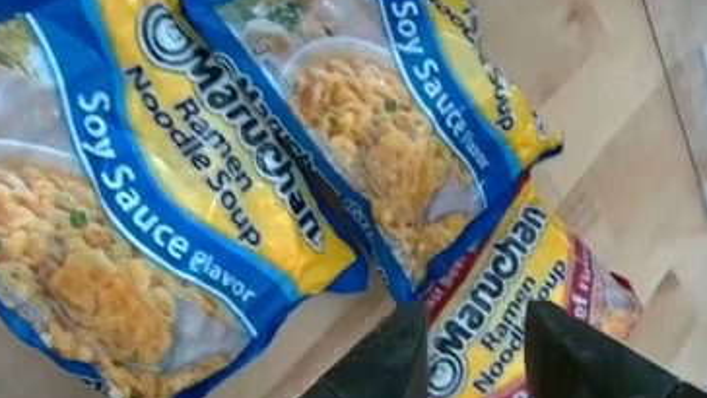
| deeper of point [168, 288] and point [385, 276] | Point [385, 276]. |
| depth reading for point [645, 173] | 37 centimeters. |
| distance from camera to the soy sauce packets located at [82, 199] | 18 centimeters. |
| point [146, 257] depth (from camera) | 19 centimeters. |
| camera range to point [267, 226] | 22 centimeters. |
